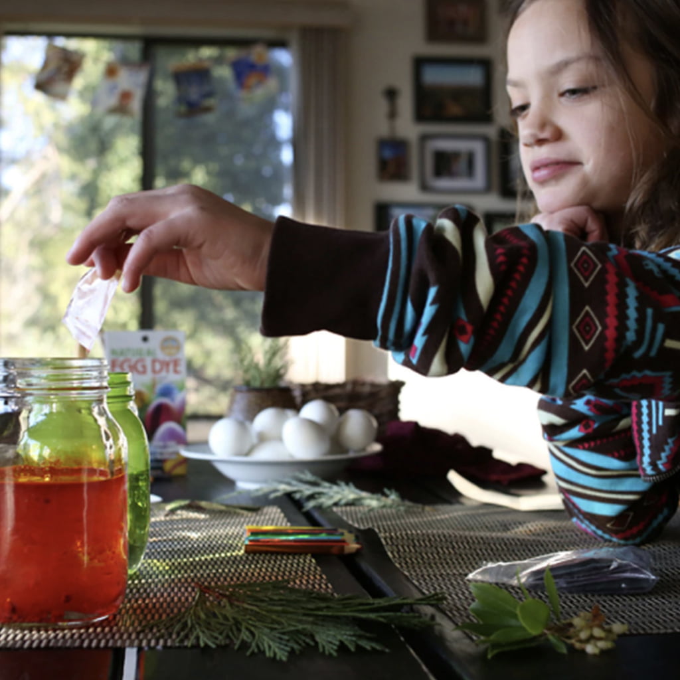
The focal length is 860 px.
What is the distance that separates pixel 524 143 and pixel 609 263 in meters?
0.37

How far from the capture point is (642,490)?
2.60ft

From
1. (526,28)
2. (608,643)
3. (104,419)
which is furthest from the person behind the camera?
(526,28)

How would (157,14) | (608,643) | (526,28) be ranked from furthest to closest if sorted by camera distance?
(157,14), (526,28), (608,643)

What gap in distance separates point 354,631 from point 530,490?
2.22ft

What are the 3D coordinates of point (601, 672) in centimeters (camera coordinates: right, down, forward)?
(12, 16, 41)

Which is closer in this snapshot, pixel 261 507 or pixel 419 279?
pixel 419 279

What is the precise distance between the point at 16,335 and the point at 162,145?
4.08 ft

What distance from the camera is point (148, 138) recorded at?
14.7 feet

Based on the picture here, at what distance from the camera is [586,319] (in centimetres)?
52

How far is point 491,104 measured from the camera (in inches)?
181

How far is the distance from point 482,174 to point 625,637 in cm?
432

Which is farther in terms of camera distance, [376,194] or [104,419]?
[376,194]

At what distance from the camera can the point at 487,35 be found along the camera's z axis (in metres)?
4.63

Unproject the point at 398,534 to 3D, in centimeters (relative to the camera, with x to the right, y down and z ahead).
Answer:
(5, 17, 72)

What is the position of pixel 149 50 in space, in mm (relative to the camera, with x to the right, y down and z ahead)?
(-998, -1515, 4473)

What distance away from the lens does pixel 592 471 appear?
32.5 inches

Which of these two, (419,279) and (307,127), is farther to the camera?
(307,127)

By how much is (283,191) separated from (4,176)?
4.71ft

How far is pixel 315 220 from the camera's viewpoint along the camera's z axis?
4.42m

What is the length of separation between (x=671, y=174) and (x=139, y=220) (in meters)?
0.56

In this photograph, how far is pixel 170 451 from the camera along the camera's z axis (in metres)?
1.17

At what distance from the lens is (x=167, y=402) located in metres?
1.16
